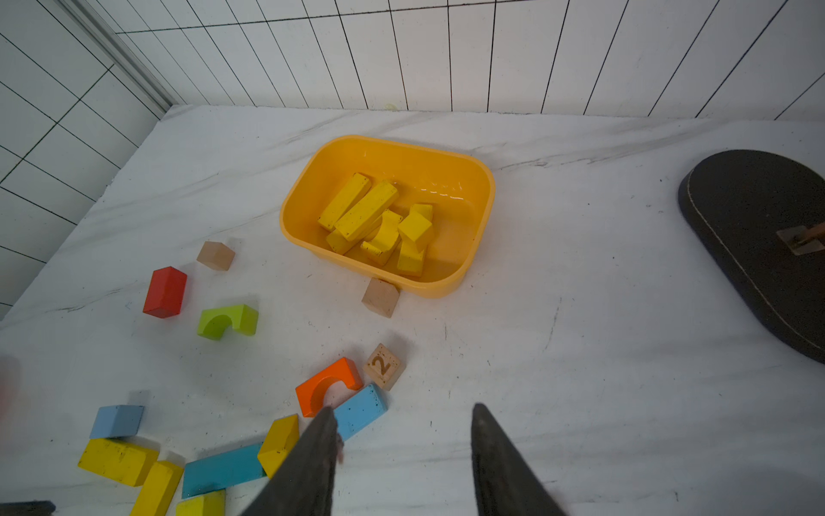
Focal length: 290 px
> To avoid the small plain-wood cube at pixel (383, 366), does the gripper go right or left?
Right
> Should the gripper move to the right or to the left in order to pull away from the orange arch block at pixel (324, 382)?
Right
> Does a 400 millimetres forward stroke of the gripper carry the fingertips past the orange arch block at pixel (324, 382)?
Yes
